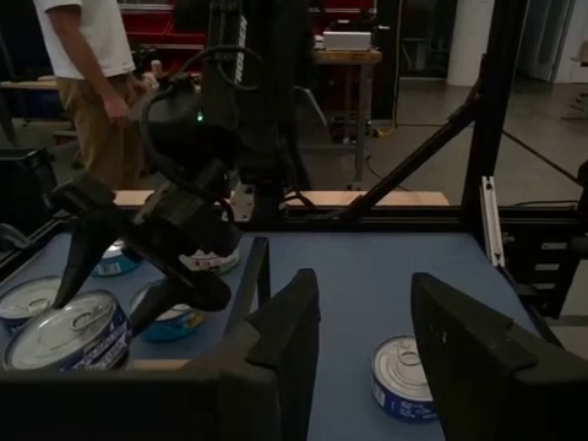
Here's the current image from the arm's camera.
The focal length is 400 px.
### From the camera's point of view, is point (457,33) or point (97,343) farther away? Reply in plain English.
point (457,33)

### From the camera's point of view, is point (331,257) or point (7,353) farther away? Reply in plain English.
point (331,257)

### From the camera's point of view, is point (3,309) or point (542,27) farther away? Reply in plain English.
point (542,27)

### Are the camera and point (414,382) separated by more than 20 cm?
yes

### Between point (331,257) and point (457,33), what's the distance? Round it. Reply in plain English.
Roughly 537 cm in a straight line.

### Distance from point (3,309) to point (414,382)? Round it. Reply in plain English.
About 48 cm, straight-line.

